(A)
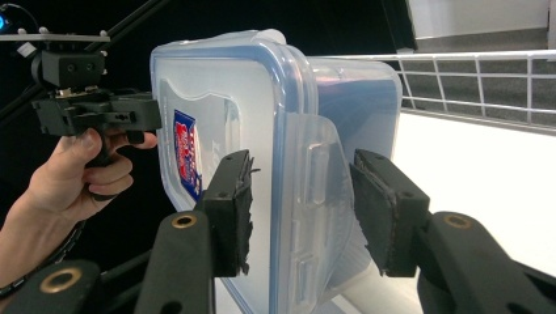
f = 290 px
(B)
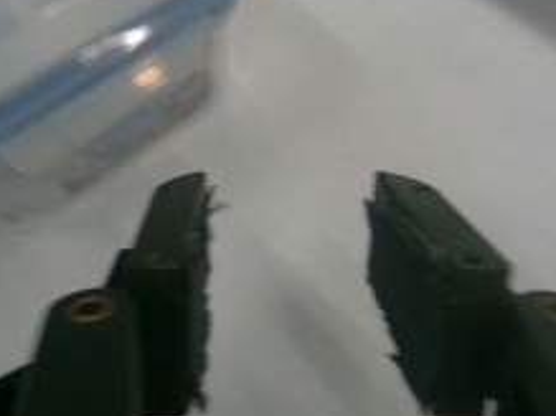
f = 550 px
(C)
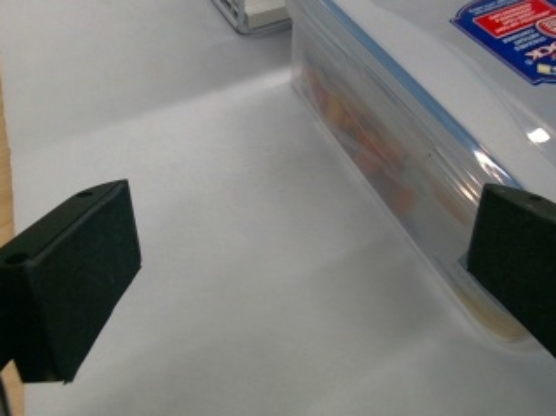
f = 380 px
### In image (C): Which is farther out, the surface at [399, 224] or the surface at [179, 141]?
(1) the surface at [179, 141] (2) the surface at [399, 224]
1

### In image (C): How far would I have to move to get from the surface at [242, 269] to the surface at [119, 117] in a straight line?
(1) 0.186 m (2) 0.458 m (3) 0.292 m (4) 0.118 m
4

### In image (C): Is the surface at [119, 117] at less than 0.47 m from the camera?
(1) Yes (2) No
1

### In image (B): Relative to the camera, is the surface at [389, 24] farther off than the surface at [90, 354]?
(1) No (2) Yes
2

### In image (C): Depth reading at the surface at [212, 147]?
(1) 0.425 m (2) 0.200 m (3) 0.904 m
2

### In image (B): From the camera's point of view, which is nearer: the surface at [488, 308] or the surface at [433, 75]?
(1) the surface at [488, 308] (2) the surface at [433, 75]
1

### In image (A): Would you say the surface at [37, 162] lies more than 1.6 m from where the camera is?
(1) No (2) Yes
1

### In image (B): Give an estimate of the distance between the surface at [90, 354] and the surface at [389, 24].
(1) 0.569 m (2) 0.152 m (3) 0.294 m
2

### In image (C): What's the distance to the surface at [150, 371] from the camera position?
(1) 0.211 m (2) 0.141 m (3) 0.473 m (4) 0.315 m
2

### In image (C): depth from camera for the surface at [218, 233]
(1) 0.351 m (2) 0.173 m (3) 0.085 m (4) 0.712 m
2

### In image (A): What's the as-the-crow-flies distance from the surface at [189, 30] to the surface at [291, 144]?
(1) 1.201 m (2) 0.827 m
1

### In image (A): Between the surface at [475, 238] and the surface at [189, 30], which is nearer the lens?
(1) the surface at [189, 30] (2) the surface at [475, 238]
2

